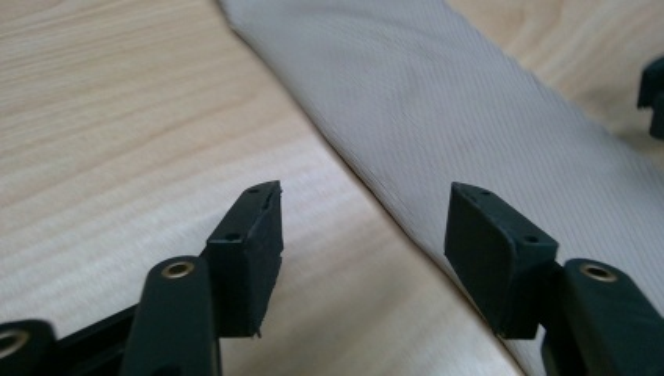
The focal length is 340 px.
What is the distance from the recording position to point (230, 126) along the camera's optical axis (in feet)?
0.452

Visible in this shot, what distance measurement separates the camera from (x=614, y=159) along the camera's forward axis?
0.164m

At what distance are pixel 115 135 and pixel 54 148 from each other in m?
0.020

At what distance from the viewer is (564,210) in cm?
14.4

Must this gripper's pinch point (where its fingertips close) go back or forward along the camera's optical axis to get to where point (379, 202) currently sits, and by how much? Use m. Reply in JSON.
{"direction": "forward", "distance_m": 0.018}

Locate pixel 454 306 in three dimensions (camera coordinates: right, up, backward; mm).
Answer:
(42, -41, -117)

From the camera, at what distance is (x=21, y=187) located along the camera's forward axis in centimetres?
11.3

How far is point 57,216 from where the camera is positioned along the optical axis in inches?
4.33

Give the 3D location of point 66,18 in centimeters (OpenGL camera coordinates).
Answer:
(-12.0, 7.7, -15.2)

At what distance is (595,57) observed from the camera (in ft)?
0.667

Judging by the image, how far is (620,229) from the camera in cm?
14.4

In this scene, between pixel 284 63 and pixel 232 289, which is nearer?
pixel 232 289

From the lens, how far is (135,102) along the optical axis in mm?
136

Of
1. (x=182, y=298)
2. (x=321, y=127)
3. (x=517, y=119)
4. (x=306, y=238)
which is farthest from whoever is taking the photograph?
(x=517, y=119)

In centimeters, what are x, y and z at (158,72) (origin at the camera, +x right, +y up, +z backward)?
(-7.4, 5.0, -14.5)

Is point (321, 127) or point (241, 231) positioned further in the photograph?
point (321, 127)

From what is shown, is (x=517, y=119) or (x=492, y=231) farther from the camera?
(x=517, y=119)

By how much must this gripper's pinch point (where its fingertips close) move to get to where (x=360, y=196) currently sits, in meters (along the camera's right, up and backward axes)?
(0.002, 0.004, -0.018)

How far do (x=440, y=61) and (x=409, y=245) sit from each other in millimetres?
105

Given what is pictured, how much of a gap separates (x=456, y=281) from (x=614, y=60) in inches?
7.44

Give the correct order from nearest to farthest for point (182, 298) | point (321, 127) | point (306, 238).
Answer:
point (182, 298) → point (306, 238) → point (321, 127)

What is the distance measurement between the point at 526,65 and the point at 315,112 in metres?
0.128

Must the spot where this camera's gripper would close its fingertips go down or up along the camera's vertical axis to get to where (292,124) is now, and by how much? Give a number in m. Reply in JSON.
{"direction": "up", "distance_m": 0.034}

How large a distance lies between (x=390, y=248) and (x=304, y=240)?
31 millimetres

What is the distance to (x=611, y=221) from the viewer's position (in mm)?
145

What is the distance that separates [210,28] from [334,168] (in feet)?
0.311

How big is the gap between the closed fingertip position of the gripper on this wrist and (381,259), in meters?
0.021
